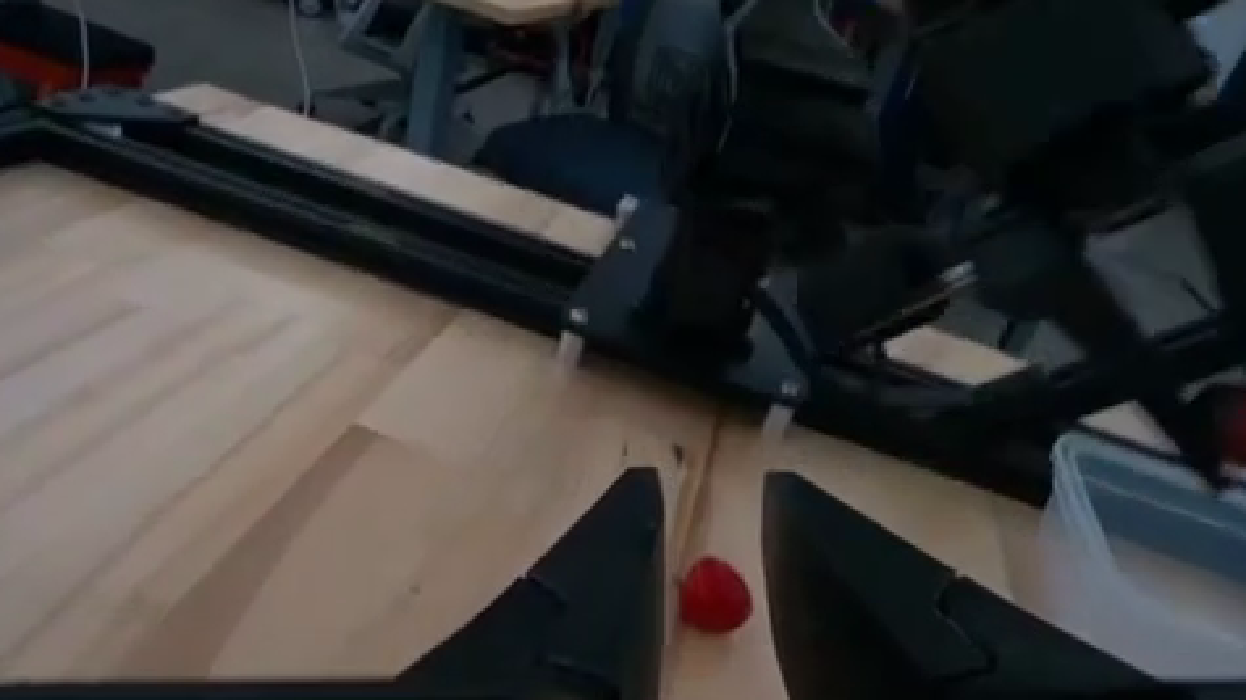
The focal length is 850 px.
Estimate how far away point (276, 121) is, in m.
0.587
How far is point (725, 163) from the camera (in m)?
0.356
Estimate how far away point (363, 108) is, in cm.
301.8
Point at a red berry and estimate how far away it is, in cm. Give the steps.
Position in the image: (714, 585)
Edge pixels: (716, 559), (716, 633)
Apparent size = 633 - 559 = 74 px
Actual size ≈ 2.5 cm
Depth = focal length * actual size / apparent size = 850 * 2.5 / 74 = 28.7 cm
